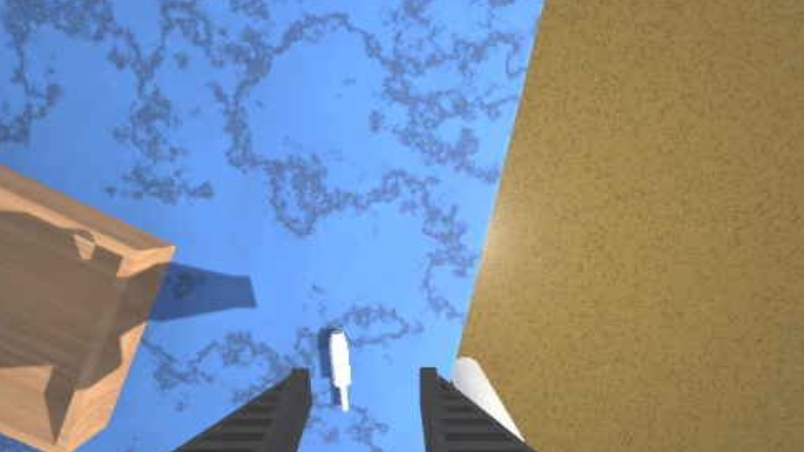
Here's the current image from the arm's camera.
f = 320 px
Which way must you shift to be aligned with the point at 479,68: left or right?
right

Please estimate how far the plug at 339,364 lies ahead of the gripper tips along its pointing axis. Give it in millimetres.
about 65 mm

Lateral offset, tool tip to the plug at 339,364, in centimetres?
left: 2.0 cm

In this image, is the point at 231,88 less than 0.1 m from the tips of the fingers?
nope

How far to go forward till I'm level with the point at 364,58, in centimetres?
about 10.1 cm

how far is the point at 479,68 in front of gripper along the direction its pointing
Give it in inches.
about 3.9 in

